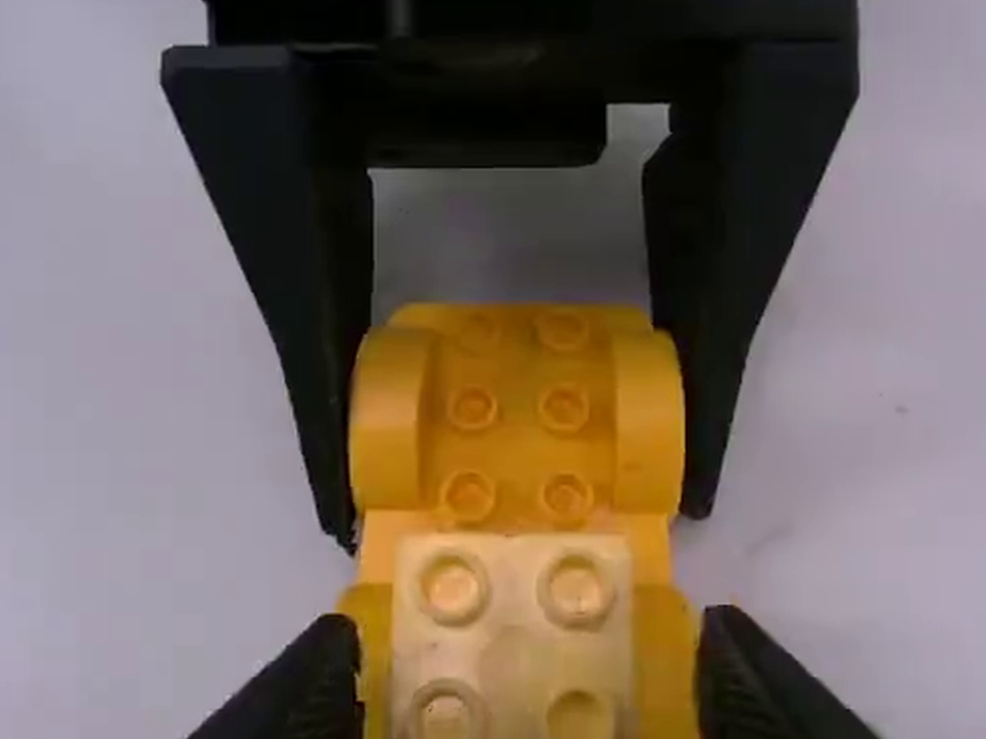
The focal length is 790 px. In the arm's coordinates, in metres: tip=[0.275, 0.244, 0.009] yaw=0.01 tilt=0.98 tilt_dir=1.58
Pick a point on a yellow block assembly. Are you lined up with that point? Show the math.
Yellow block assembly: pixel (518, 431)
Going straight down, the gripper lands at: (534, 674)
Gap right in the image: about -0.002 m
Gap up in the image: about 0.041 m
Image right, in the arm's axes = (cos(yaw), sin(yaw)) = (cos(0.01), sin(0.01)) = (1.000, 0.010)
Image up, in the arm's axes = (-sin(yaw), cos(yaw)) = (-0.010, 1.000)
Move = gap right * image right + gap up * image up = -0.002 * (1.000, 0.010) + 0.041 * (-0.010, 1.000) = (-0.002, 0.041) m
New position = tip + move = (0.275, 0.244) + (-0.002, 0.041) = (0.273, 0.285) m
Length of the move = sqrt((-0.002)^2 + 0.041^2) = 0.041 m
Lined up (within 0.02 m)? 0.041 >= 0.02, so no
